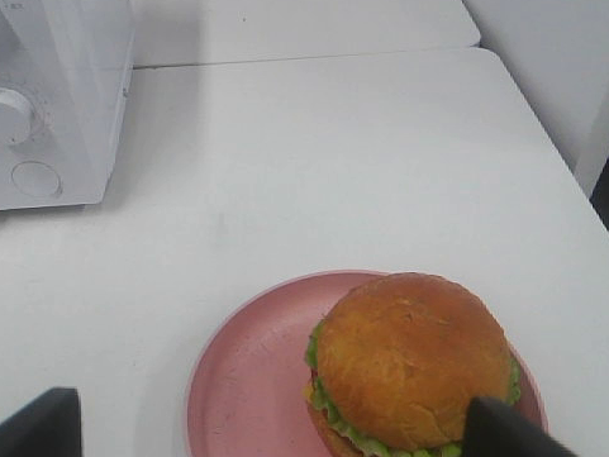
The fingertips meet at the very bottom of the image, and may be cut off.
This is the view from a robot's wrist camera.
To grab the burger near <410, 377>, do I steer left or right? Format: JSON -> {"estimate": "right"}
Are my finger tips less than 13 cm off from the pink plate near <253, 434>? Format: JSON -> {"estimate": false}
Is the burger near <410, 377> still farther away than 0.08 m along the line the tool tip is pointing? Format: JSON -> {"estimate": true}
